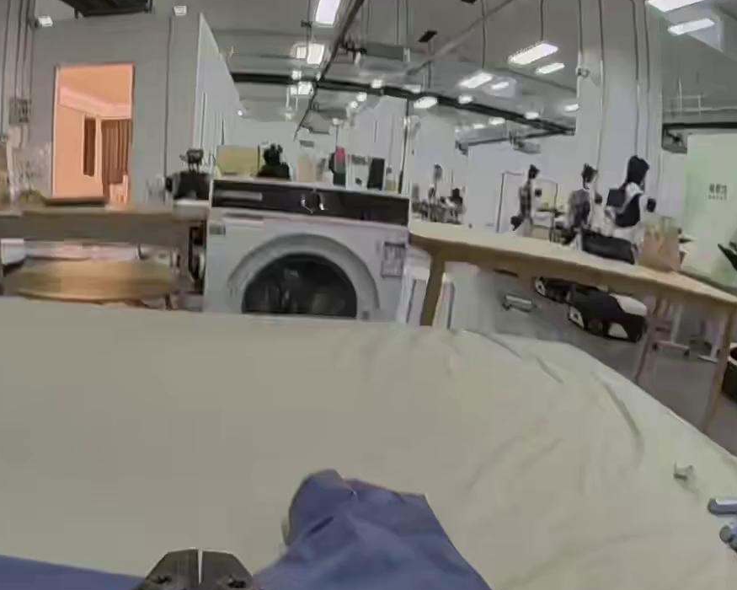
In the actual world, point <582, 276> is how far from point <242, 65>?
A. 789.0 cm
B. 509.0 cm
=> A. 789.0 cm
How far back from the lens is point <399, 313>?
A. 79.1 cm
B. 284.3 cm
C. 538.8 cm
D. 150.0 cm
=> D. 150.0 cm
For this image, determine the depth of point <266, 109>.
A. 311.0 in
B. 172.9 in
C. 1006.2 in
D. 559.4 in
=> A. 311.0 in
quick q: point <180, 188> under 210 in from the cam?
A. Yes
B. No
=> A. Yes
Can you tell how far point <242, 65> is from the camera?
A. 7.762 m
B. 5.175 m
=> A. 7.762 m
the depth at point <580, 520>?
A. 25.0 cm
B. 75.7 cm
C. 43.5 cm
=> C. 43.5 cm
